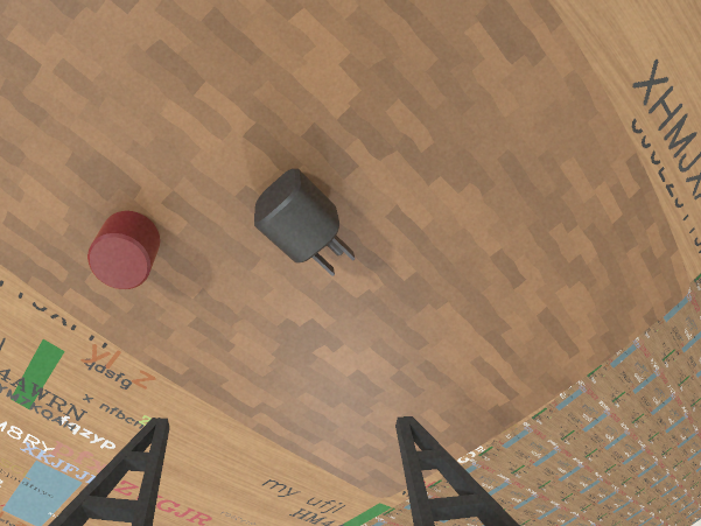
Measured only along the gripper's pointing direction, how far away from the fingertips is the cylinder in centimetres? Spell it out. eleven centimetres
Determine if the end effector, advanced 4 centimetres along its pointing direction, would still be short of the plug. yes
How far ahead of your fingertips is point (181, 381), counting only the way the gripper faces in centimetres? Spell it out. fourteen centimetres
Where does the cylinder sit laterally compared with the fingertips in centimetres? Spell it out. seven centimetres left
How should I move, left or right, to get my gripper in line with point (181, 381)? left
Is the gripper currently to the right of point (472, 299), so that it must move left? no
